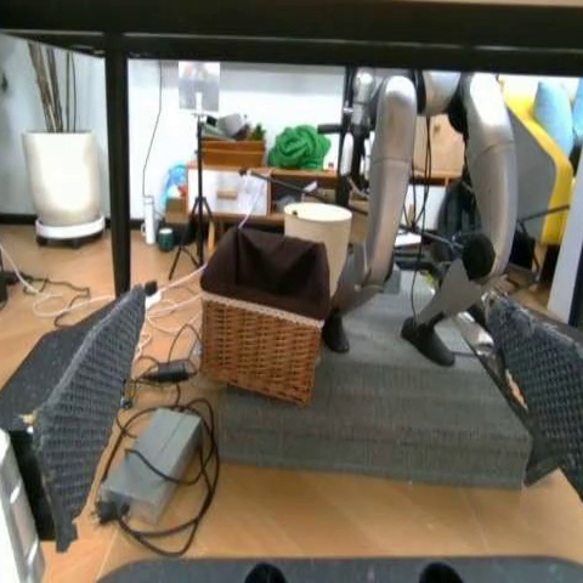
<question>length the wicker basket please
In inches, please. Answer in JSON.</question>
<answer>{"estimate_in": 11.2}</answer>
